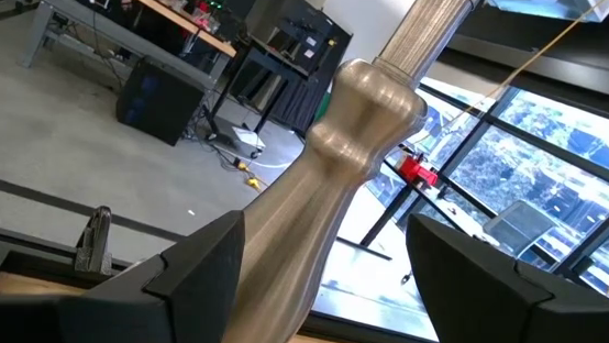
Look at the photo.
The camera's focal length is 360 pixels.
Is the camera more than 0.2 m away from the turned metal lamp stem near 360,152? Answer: no
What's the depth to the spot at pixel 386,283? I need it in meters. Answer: approximately 2.841 m
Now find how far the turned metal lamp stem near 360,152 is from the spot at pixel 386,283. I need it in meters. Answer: approximately 2.915 m
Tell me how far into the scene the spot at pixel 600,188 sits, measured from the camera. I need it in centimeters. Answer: approximately 304.4 cm
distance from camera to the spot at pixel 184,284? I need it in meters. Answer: approximately 0.063 m
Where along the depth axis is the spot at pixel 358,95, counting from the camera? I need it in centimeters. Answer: approximately 12.9 cm
